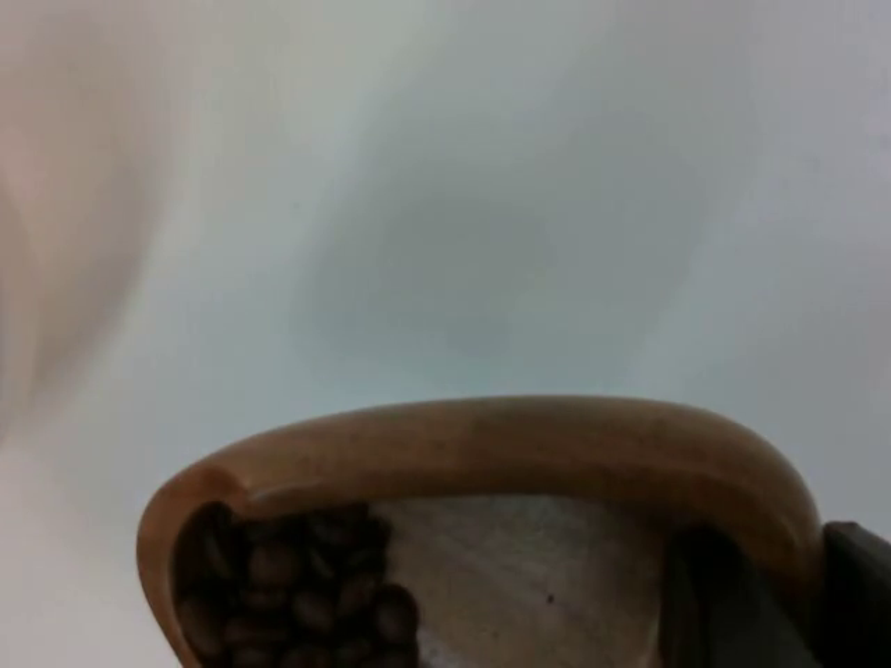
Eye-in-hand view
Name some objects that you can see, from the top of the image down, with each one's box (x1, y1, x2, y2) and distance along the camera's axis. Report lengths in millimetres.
dark coffee bean: [320, 502, 369, 525], 131 mm
dark coffee bean: [308, 514, 361, 548], 131 mm
dark coffee bean: [362, 518, 393, 552], 133 mm
dark coffee bean: [239, 519, 285, 544], 130 mm
dark coffee bean: [203, 527, 237, 580], 130 mm
dark coffee bean: [249, 541, 303, 587], 130 mm
dark coffee bean: [344, 547, 386, 575], 134 mm
dark coffee bean: [308, 548, 337, 580], 132 mm
dark coffee bean: [337, 572, 380, 618], 133 mm
dark coffee bean: [373, 584, 419, 644], 136 mm
dark coffee bean: [239, 587, 290, 612], 132 mm
dark coffee bean: [292, 590, 336, 636], 132 mm
dark coffee bean: [177, 596, 224, 658], 130 mm
dark coffee bean: [223, 617, 291, 647], 130 mm

